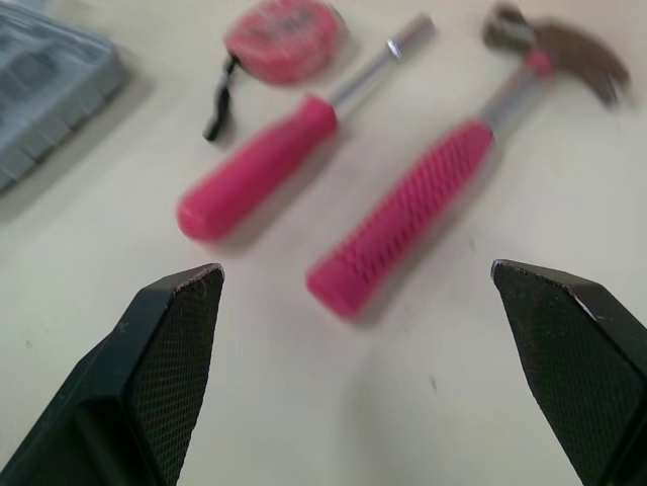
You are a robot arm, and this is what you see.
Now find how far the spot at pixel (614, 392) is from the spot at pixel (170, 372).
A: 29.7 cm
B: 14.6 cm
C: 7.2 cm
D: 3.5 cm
C
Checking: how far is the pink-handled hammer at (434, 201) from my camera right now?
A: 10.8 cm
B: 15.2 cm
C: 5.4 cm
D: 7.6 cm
B
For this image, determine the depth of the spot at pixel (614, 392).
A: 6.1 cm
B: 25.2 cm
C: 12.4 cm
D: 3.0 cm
A
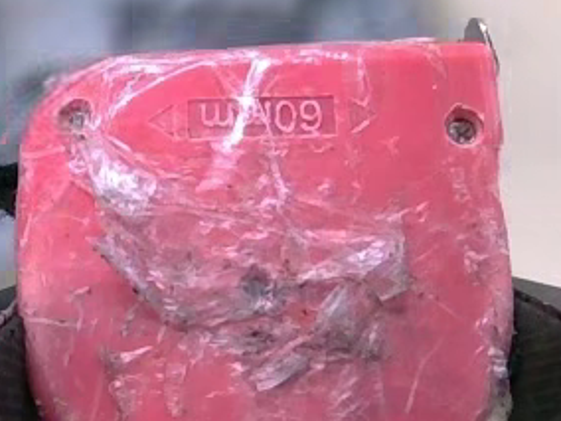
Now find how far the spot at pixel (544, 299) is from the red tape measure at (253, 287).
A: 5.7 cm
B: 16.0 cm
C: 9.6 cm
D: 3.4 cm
D
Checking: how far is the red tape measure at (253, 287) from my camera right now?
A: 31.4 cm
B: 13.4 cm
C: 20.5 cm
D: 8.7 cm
D
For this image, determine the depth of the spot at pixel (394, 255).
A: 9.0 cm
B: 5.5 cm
A
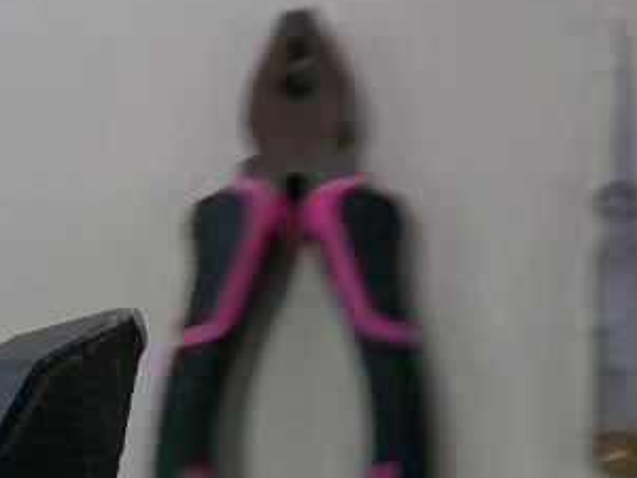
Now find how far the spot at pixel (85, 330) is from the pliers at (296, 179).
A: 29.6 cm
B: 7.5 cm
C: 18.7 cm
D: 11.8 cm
D
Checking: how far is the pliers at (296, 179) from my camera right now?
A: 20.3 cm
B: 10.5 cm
A
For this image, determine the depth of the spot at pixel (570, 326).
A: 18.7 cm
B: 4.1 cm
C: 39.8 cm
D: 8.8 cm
A
